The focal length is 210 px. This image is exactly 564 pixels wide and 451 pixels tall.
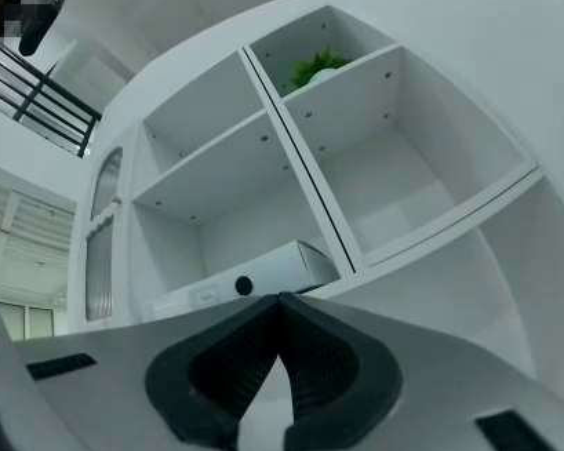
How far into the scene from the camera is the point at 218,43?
1.041 metres

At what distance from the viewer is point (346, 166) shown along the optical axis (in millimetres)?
516

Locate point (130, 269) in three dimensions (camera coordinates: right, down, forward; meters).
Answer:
(-0.318, 0.102, 0.385)

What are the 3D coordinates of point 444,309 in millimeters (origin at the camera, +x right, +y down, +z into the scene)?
(339, 188, 370)

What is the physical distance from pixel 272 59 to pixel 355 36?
24.5cm

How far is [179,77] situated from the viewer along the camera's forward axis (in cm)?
108.8

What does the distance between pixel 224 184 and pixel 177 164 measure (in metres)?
0.129

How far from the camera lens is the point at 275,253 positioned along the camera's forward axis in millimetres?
272

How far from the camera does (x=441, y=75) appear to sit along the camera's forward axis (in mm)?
233

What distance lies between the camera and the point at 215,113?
2.031 ft

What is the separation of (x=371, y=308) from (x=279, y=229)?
0.949ft

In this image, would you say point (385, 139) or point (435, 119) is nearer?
point (435, 119)

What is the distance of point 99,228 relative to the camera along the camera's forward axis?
1.553ft

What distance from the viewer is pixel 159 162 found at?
0.585 metres

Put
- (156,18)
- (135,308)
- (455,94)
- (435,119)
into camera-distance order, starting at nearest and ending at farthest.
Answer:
(455,94), (435,119), (135,308), (156,18)

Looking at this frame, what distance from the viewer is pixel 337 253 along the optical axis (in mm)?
249

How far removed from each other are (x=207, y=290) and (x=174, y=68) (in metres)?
1.715

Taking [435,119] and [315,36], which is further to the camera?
[315,36]

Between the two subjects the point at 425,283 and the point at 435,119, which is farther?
the point at 425,283

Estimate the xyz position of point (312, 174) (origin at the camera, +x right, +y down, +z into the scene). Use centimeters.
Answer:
(4.3, -7.1, 28.5)

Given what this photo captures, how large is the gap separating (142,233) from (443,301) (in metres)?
0.689

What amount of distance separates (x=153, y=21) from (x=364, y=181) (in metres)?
3.774

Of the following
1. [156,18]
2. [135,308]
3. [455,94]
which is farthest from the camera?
[156,18]
